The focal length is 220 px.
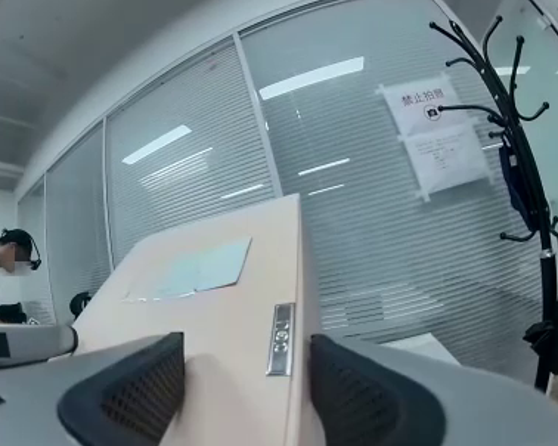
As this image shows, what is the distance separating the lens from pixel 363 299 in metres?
0.790

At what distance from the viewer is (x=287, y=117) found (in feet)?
2.987

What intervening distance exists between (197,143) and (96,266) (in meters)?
1.055

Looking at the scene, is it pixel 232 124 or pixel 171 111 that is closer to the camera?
pixel 232 124

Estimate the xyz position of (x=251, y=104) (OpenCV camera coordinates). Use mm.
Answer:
(-115, -554, 958)

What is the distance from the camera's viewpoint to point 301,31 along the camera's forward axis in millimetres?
920

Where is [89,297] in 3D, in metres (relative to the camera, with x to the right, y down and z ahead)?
(-1.181, 0.479, 1.056)

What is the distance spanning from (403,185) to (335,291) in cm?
46.5

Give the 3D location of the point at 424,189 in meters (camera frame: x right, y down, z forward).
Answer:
(0.533, -0.120, 0.755)

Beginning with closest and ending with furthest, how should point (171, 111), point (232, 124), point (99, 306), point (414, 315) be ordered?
point (99, 306)
point (414, 315)
point (232, 124)
point (171, 111)

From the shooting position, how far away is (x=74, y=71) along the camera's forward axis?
4.988ft

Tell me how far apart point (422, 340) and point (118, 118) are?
202.2cm

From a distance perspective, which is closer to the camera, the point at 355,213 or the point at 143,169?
the point at 355,213

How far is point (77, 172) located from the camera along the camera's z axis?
129.7 centimetres

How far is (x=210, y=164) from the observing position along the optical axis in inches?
38.73

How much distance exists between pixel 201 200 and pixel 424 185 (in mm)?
919

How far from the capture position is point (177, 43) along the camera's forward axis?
111.9 centimetres

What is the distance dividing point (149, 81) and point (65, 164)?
113.6 cm

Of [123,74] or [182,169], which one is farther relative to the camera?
[123,74]

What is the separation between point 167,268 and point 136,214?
1.169m

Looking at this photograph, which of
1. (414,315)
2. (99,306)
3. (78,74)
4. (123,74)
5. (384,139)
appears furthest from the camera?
(78,74)

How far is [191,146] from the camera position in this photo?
1.020m

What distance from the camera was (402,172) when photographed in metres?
0.784
